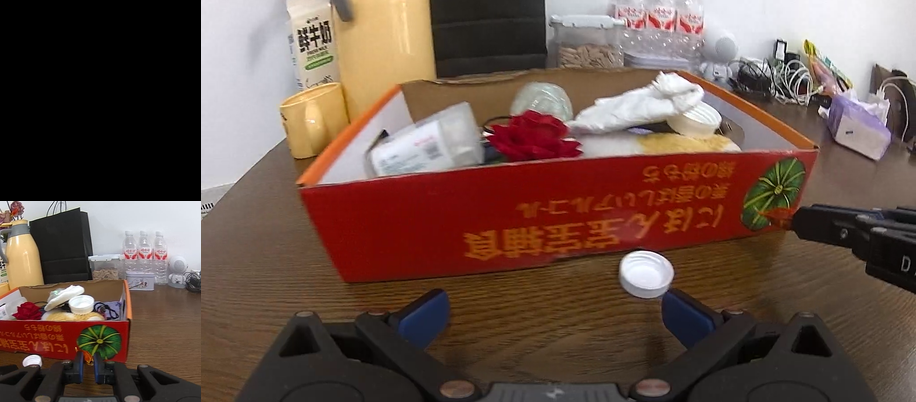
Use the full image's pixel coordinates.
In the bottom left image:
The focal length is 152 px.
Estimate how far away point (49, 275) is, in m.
0.607
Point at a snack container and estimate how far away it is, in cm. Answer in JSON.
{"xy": [106, 266], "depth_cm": 50.8}
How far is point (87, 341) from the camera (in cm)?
19.7
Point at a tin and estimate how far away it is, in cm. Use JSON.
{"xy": [141, 280], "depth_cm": 49.9}
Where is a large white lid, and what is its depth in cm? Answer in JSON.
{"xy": [81, 304], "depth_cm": 23.7}
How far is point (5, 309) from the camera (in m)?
0.299
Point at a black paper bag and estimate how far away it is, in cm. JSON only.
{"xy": [63, 245], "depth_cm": 53.4}
